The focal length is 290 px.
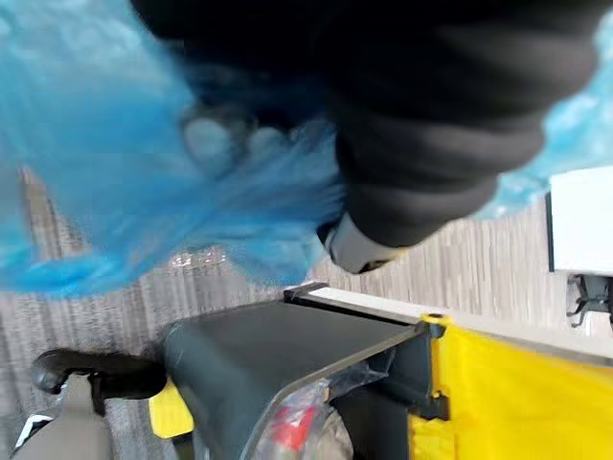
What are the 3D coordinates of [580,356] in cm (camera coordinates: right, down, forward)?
(27.8, 12.6, 30.8)

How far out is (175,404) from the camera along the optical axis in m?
0.532

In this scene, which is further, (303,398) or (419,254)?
(419,254)

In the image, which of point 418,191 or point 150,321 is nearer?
point 418,191

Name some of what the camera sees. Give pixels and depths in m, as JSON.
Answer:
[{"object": "blue bag", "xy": [144, 172], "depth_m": 0.075}]

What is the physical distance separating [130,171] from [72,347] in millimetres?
602

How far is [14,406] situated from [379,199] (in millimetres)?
687

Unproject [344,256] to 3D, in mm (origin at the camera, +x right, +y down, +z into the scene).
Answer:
(9, 6, 98)

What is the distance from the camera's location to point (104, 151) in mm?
67

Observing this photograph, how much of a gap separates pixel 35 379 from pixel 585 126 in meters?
0.695

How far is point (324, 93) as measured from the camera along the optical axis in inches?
2.37

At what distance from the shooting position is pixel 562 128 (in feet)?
0.249

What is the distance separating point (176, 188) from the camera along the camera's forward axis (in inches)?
3.11

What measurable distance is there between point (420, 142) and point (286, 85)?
0.124 feet

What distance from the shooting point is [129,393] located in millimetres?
489

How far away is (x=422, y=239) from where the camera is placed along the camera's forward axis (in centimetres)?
7.4

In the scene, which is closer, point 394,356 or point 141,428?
point 394,356

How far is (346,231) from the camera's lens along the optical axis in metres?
0.087
